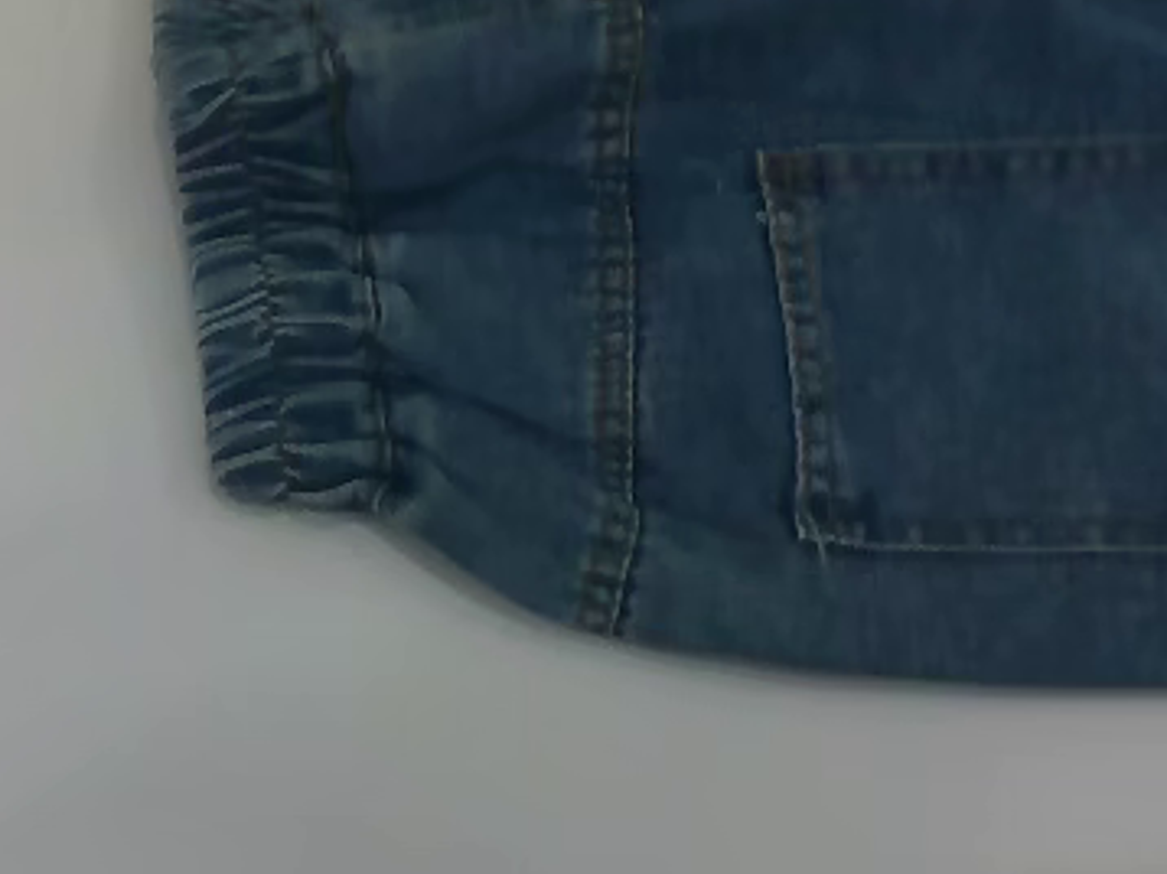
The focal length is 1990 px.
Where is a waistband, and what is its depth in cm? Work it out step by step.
Location: (246, 60)
Edges: (180, 186), (347, 162)
Apparent size = sqrt((347 - 180)^2 + (186 - 162)^2) = 169 px
Actual size ≈ 4.0 cm
Depth = focal length * actual size / apparent size = 1990 * 4.0 / 169 = 47.1 cm
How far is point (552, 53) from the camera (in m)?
0.481
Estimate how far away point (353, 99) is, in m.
0.474
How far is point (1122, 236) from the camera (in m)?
0.472
